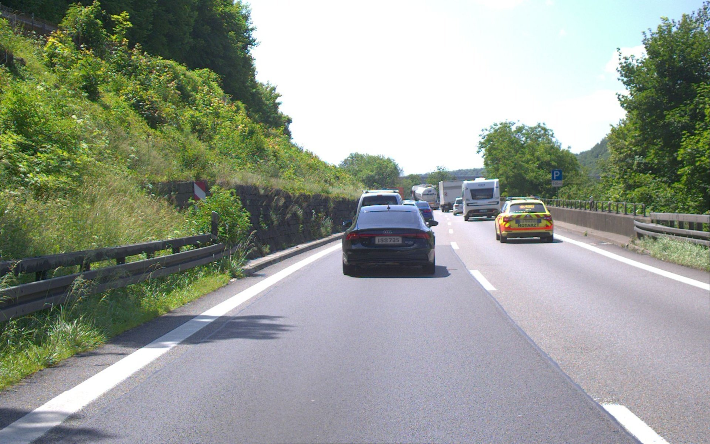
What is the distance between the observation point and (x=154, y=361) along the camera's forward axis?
11978 millimetres

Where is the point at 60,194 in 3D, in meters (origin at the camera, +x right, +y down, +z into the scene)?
(-5.01, -0.40, 21.68)

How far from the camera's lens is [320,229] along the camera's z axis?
45.7 meters

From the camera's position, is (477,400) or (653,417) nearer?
(653,417)

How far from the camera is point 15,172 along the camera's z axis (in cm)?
2129

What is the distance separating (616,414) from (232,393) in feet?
9.78

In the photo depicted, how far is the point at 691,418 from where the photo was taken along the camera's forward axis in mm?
8958

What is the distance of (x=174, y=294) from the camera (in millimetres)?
18607

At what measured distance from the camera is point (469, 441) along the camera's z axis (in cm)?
800

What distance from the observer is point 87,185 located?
22.8 metres

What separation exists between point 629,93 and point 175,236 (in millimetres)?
28719

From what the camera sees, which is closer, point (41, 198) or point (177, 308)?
point (177, 308)

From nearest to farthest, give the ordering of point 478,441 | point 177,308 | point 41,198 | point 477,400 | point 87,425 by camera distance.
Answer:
point 478,441 < point 87,425 < point 477,400 < point 177,308 < point 41,198

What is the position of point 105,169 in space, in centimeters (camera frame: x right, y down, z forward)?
(-479, -93, 2454)

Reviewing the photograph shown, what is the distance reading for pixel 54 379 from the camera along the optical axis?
10.7 metres

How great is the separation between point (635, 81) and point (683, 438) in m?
43.3

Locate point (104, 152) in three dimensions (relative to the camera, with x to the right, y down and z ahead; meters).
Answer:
(-5.08, -1.31, 25.96)

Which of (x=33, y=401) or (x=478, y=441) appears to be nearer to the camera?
(x=478, y=441)

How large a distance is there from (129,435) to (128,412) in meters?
0.81

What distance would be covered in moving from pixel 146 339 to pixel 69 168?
31.3ft

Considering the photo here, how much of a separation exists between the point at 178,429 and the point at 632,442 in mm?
2964

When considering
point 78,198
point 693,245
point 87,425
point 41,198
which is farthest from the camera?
point 693,245

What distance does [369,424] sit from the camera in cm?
856
